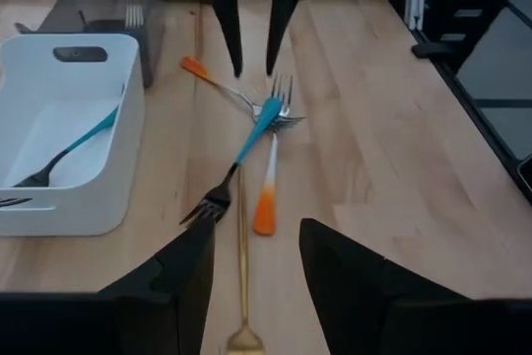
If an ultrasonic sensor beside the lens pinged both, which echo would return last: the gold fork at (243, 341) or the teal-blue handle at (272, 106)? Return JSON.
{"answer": "the teal-blue handle"}
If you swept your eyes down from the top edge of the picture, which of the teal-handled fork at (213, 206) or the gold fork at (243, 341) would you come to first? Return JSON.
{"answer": "the teal-handled fork"}
